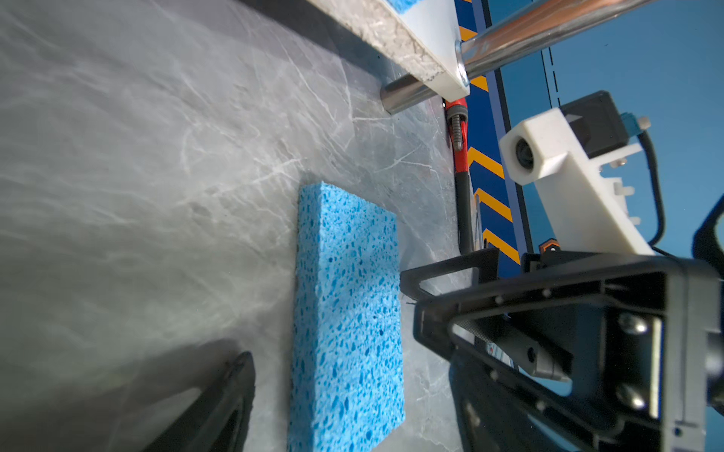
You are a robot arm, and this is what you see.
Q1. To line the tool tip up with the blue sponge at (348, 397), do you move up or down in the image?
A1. That's a move down.

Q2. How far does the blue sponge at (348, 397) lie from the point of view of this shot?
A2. The blue sponge at (348, 397) sits about 11.5cm away.

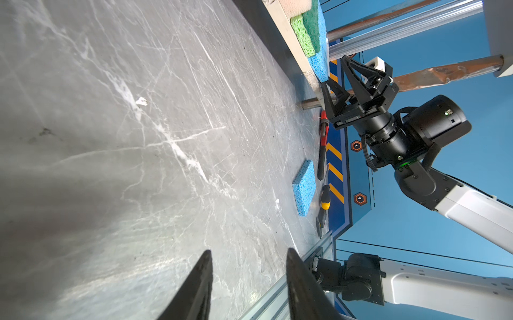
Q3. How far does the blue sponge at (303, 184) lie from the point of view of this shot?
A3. The blue sponge at (303, 184) sits about 37.7cm away.

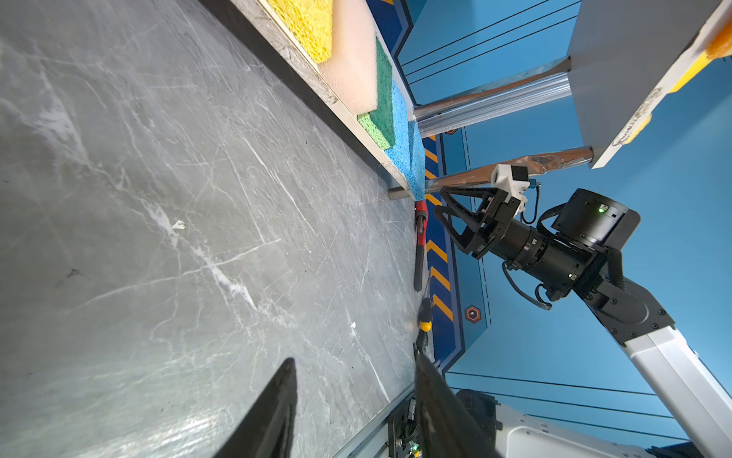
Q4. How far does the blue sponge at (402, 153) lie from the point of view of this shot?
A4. The blue sponge at (402, 153) sits about 37.8cm away.

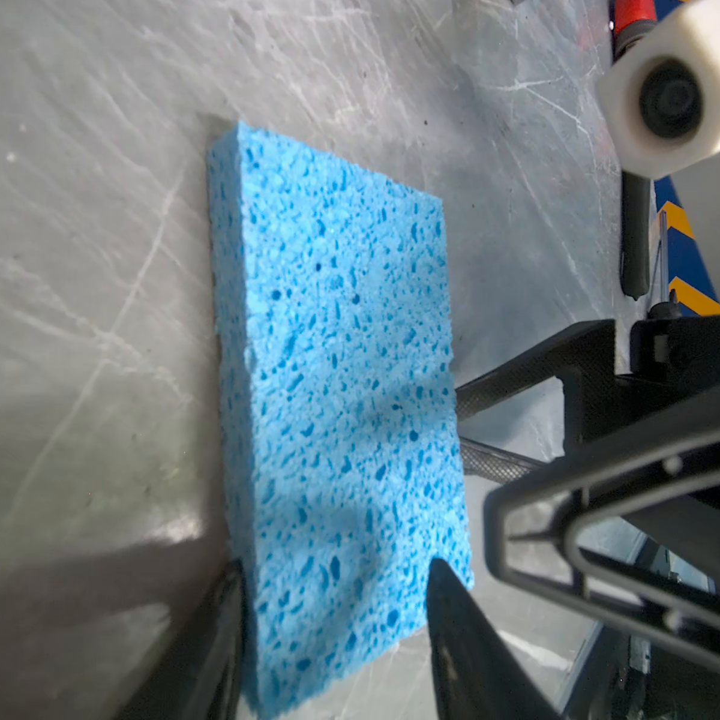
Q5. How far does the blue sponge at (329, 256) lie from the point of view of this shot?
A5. The blue sponge at (329, 256) sits about 9.8cm away.

